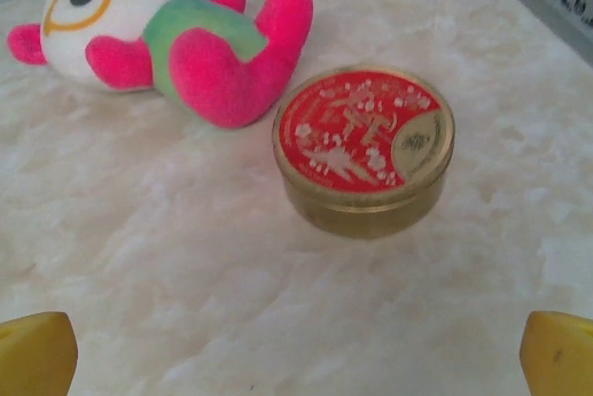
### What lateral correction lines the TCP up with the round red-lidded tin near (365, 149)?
Best guess: 3.6 centimetres to the right.

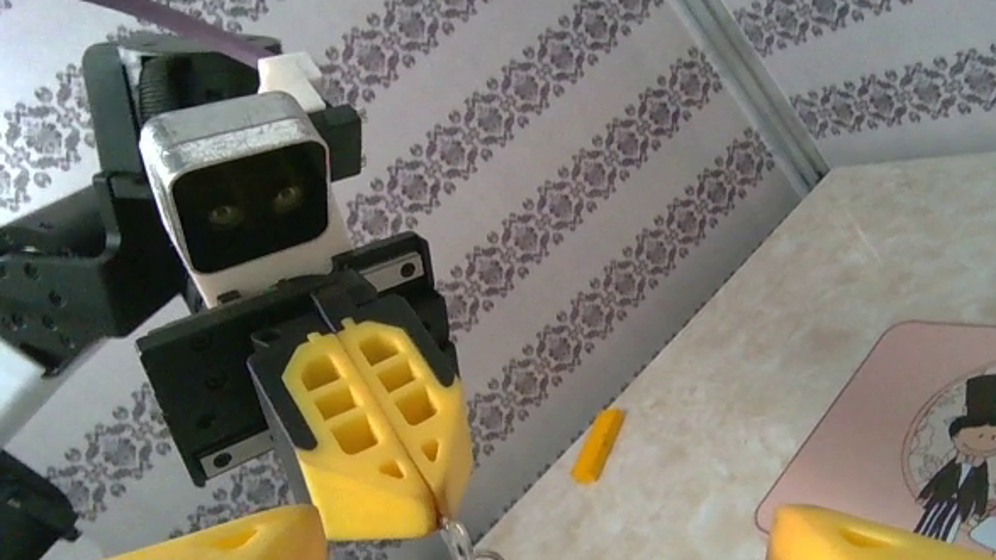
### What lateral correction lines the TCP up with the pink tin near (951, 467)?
Best guess: 21.0 centimetres to the right.

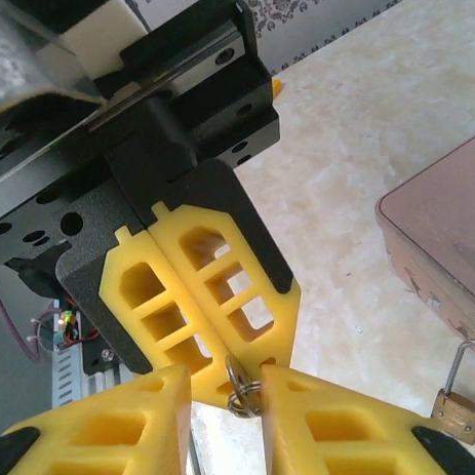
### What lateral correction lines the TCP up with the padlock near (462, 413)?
Best guess: 16.3 centimetres to the right.

